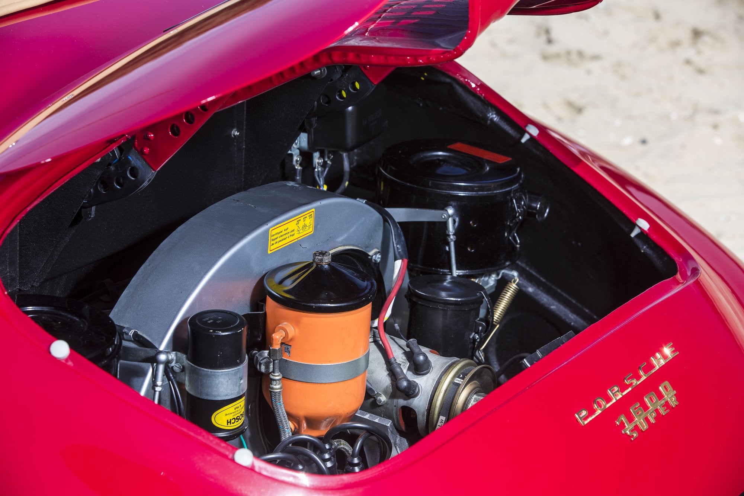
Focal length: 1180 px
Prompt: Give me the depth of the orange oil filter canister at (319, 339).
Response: Approximately 1098 mm.

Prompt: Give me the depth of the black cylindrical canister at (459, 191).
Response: Approximately 1374 mm.

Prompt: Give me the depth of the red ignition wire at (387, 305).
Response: Approximately 1207 mm.

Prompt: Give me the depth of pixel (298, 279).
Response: Approximately 1110 mm.

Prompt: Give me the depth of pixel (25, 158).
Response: Approximately 1007 mm.

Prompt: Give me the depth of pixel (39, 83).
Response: Approximately 1184 mm.

